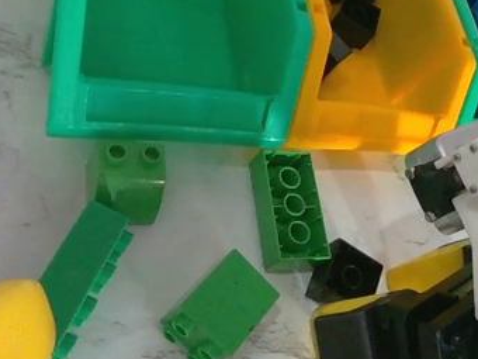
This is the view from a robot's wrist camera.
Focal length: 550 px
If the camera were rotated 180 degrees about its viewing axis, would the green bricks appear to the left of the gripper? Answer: No.
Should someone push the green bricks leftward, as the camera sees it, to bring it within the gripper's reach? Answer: No.
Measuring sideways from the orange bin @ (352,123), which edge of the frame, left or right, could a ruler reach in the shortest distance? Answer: Right.
